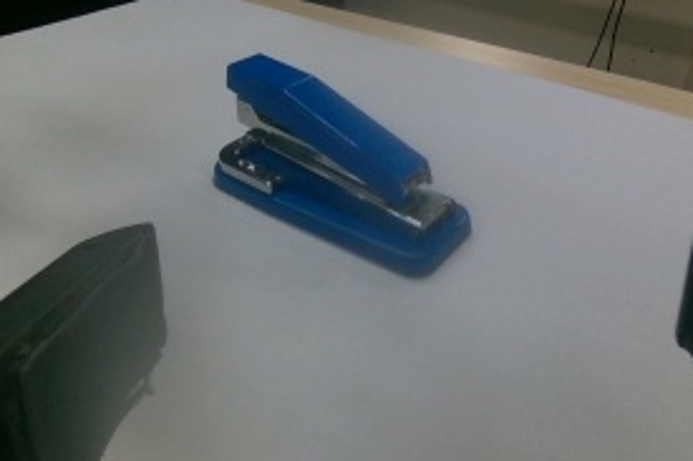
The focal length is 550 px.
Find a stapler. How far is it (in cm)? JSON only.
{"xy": [321, 167], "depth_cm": 25.9}
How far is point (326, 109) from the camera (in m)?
0.249
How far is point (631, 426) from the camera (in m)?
0.176
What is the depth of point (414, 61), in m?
0.428
